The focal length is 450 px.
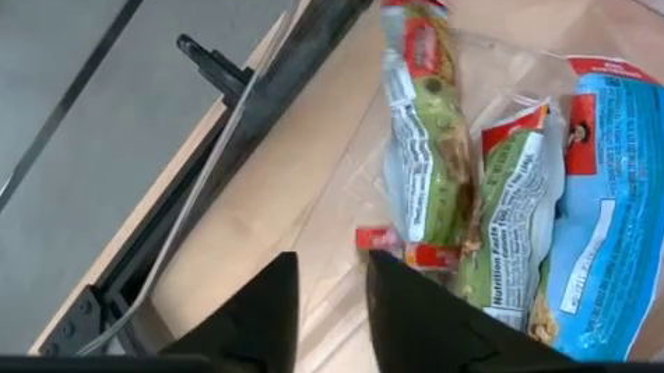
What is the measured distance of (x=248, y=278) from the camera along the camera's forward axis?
0.848 feet

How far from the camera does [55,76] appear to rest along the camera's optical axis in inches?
64.62

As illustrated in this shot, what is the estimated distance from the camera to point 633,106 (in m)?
0.18

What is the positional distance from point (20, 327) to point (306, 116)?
167.9 centimetres

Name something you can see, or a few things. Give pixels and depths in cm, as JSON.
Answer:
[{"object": "blue bar", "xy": [615, 211], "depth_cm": 17.3}]

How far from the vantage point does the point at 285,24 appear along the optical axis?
27.1 centimetres

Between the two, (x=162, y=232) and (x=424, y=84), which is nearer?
(x=424, y=84)

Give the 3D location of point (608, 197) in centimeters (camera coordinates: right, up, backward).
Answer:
(10.2, -0.4, -17.6)

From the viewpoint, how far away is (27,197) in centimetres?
157.6

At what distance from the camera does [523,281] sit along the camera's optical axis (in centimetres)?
18.0

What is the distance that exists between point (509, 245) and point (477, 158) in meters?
0.04

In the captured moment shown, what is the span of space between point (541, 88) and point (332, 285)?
0.14 meters

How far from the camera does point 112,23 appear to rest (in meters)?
1.57

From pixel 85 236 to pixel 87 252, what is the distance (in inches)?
2.06

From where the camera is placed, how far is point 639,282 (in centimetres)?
17.0

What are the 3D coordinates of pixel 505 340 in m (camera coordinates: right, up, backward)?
(0.024, -0.022, -0.065)

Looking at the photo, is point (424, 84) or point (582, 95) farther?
point (424, 84)

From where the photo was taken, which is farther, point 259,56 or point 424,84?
point 259,56
